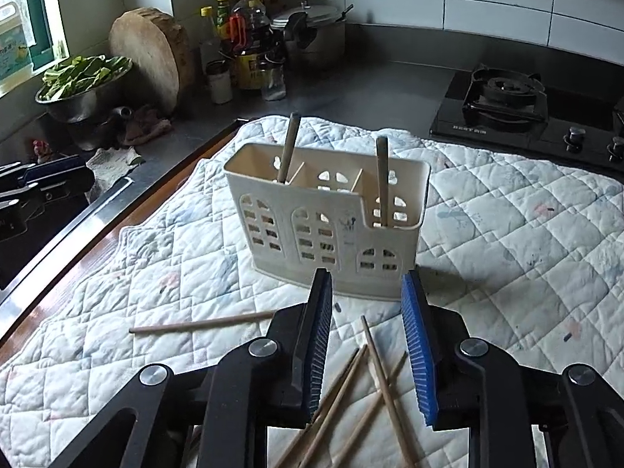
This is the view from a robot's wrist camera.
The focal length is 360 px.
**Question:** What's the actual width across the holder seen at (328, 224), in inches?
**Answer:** Somewhere near 4.9 in.

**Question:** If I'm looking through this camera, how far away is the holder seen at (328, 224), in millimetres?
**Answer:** 327 mm.

